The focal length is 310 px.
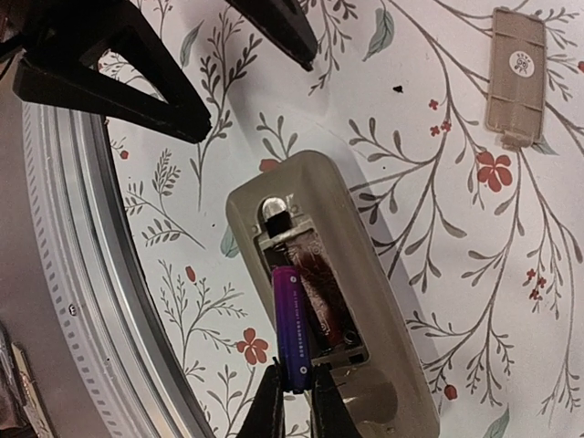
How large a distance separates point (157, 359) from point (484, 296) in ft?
0.620

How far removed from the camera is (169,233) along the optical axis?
0.158m

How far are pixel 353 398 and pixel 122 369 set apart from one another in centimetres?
17.9

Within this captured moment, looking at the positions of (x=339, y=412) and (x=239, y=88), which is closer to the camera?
(x=339, y=412)

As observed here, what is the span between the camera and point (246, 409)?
14.6 centimetres

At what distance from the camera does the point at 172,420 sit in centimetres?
17.2

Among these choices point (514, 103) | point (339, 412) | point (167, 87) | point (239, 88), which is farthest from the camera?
point (239, 88)

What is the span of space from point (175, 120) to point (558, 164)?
0.484 ft

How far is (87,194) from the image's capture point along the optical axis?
0.633ft

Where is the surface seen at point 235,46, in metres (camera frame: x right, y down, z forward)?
(-0.029, -0.085, 0.138)

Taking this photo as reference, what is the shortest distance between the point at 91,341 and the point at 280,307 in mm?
199

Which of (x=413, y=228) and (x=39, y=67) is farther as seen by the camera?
(x=413, y=228)

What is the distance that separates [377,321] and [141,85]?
181 millimetres

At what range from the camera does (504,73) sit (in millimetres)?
92

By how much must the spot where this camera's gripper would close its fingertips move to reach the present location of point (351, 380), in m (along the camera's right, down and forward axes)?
(0.020, 0.006, 0.007)

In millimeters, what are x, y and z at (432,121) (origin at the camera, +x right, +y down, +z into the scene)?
(52, -36, 106)

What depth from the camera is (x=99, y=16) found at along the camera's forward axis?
3.60 inches

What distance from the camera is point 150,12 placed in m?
0.163

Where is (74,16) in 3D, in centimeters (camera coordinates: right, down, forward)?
(-8.5, -7.7, 8.2)

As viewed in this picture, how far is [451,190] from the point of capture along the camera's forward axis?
10.5 centimetres

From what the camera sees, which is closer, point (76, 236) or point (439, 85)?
point (439, 85)

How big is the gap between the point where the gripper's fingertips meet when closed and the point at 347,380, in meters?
0.021

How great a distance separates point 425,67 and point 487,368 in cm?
12.4

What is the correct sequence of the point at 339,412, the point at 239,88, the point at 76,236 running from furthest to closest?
1. the point at 76,236
2. the point at 239,88
3. the point at 339,412

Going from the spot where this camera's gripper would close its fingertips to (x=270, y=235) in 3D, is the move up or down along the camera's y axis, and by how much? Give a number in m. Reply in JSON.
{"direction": "up", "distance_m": 0.045}

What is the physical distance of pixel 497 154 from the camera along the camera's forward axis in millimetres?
97

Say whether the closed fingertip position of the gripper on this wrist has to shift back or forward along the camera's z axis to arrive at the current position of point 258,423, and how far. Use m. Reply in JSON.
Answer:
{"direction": "back", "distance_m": 0.032}
